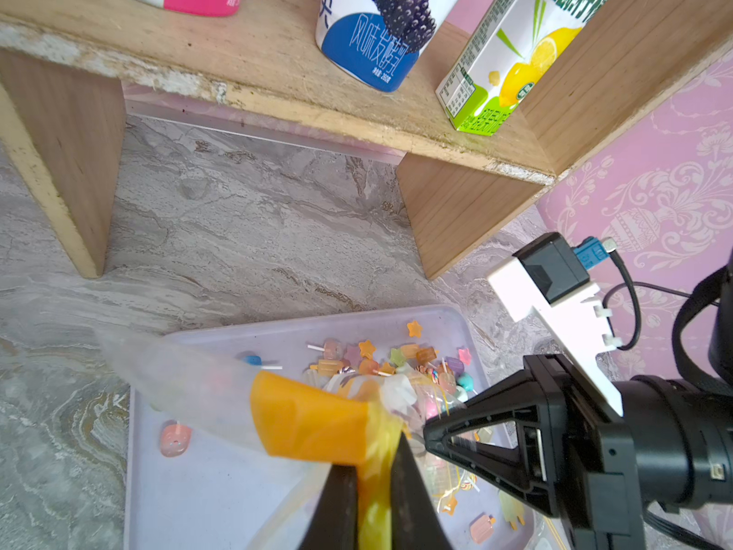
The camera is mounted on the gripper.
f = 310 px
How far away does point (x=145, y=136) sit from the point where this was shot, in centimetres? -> Looks like 36.0 centimetres.
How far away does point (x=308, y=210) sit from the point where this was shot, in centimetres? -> Looks like 41.7 centimetres.
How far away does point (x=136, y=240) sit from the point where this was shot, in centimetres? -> Looks like 30.8 centimetres.
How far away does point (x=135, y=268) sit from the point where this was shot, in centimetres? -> Looks like 29.8 centimetres.
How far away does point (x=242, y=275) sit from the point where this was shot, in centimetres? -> Looks like 34.0 centimetres.
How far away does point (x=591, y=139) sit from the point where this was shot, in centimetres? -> Looks like 26.2 centimetres.
